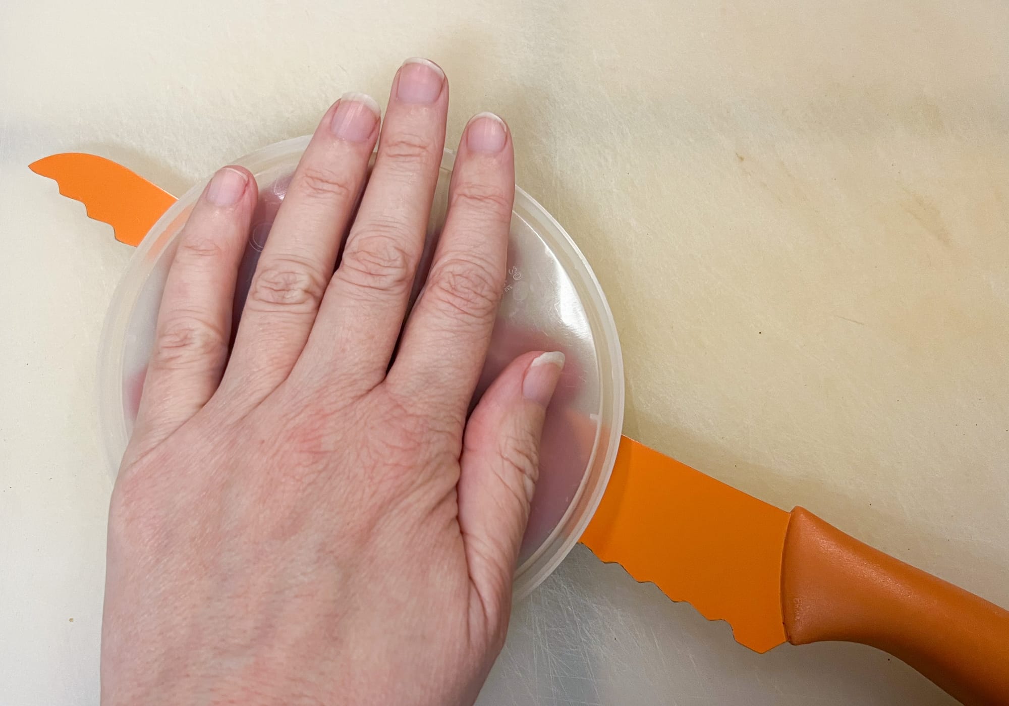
Input: What's the grasp width for the translucent plastic lid located at (518, 327) (inches)?
Output: 4.5
Input: Estimate depth: the translucent plastic lid located at (518, 327). In inches, please.
Output: 7.0
